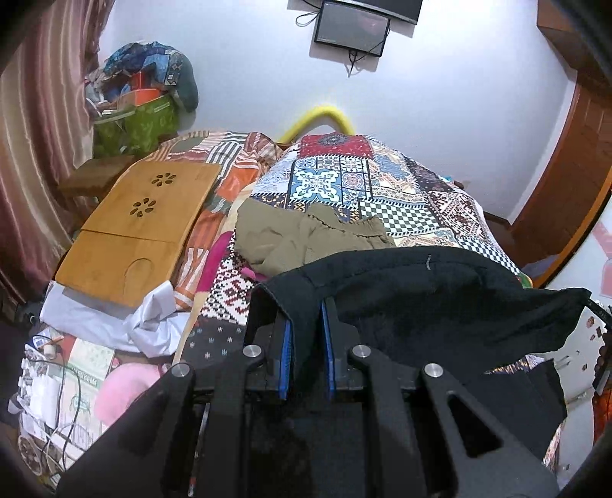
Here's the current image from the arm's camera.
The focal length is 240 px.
Figure out the depth difference between the spot at pixel (176, 301) and the closer spot at pixel (129, 306)
about 7.1cm

The patchwork bed located at (344, 180) — depth?
about 61.0cm

Range to the wooden lap desk located at (142, 226)?
about 45.1cm

From the viewpoint of this shot, is the spot at pixel (400, 240) under 30cm away?
no

need distance the wooden lap desk located at (142, 226) to the spot at pixel (464, 143)
about 196.1cm

What depth does the camera see the spot at pixel (464, 143) at?
about 135.1cm

How far away does the spot at pixel (202, 283) sit from the point where this was shot?
about 34.3cm

Give me the difference in range between the spot at pixel (399, 77) and the spot at pixel (459, 254), the first being farther.
about 91.4cm

